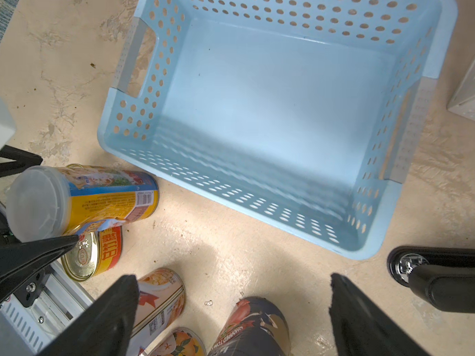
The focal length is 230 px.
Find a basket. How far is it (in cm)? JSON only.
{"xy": [276, 113], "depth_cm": 29.5}
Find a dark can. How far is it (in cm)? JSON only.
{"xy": [251, 343], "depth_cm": 20.3}
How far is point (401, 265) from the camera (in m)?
0.238
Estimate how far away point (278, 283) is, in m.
0.278
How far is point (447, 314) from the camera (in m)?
0.231
